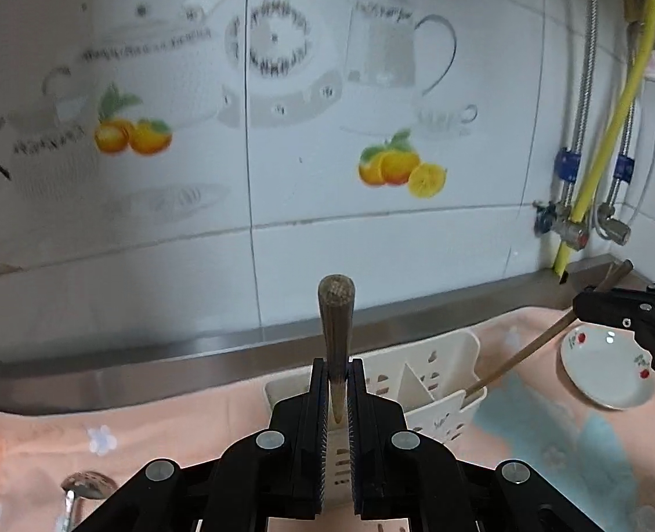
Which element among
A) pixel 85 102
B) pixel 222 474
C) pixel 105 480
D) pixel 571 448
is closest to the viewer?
pixel 222 474

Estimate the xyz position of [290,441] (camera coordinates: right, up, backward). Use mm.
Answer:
(-9, -41, -76)

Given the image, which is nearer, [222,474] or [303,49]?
[222,474]

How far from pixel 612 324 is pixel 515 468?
0.140 m

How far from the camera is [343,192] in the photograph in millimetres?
321

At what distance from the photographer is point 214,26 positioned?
217mm

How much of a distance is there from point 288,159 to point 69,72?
0.668 feet

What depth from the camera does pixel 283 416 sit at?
9.0cm

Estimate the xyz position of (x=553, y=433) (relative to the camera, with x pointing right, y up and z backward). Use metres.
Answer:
(0.284, -0.209, -0.347)

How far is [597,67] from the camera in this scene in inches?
13.08

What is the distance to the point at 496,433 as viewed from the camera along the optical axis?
360 mm

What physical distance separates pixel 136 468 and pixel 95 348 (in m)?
0.134

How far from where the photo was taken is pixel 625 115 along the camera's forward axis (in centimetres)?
30.7

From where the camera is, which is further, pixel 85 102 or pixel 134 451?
pixel 134 451

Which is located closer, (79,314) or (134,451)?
(79,314)

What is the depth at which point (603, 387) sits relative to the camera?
0.389 meters

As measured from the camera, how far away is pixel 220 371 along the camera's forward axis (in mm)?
335

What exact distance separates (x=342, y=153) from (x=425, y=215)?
0.383 ft

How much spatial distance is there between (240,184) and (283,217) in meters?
0.049

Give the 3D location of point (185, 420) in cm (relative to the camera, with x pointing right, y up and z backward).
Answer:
(-14.9, -15.8, -32.6)

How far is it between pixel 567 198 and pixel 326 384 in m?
0.430

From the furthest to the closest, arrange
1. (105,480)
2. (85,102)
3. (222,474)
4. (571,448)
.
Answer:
1. (571,448)
2. (105,480)
3. (85,102)
4. (222,474)

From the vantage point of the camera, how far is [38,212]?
0.230 meters
